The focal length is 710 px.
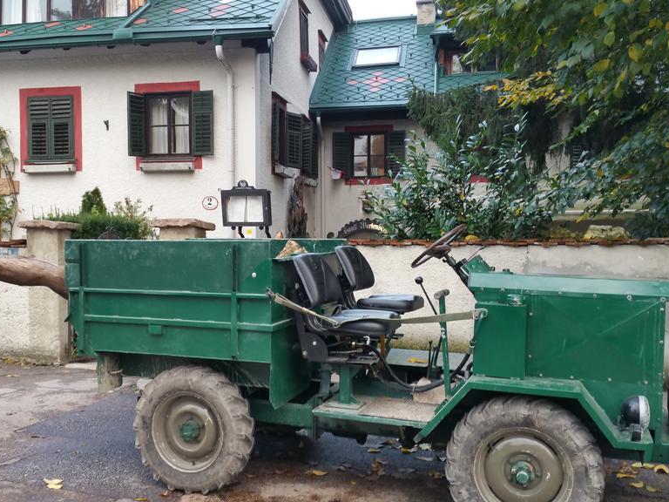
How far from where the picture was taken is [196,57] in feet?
39.0

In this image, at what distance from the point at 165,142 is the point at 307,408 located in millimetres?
8644

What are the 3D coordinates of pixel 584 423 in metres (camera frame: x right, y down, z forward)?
(1.40, 0.97, 4.05)

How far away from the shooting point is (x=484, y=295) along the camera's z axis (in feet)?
13.6

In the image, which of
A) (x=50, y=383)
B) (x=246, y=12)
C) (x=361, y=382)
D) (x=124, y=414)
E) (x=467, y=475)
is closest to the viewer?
(x=467, y=475)

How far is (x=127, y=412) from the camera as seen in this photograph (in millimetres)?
6601

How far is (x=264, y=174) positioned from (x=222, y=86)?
5.46 feet

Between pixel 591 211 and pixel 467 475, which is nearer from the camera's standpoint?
pixel 467 475

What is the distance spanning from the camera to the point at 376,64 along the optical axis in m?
17.4

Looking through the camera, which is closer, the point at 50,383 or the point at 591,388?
the point at 591,388

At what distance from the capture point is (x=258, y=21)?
11352mm

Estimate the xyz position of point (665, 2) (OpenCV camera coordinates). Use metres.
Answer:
(2.52, -1.89, 5.51)

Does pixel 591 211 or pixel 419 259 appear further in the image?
pixel 591 211

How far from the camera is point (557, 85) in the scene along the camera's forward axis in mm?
7821

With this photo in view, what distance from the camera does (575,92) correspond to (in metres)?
7.66

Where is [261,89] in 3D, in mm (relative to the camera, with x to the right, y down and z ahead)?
(-1248, -2767, 12071)

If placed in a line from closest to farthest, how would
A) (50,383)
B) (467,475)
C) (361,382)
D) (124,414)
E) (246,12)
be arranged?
1. (467,475)
2. (361,382)
3. (124,414)
4. (50,383)
5. (246,12)

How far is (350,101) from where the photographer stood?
51.7ft

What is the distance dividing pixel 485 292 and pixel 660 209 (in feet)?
16.1

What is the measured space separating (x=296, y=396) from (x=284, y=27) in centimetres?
1033

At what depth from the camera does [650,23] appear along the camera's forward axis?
5.33 meters

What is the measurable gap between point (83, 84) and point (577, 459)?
10.9m

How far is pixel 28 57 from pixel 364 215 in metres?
7.52
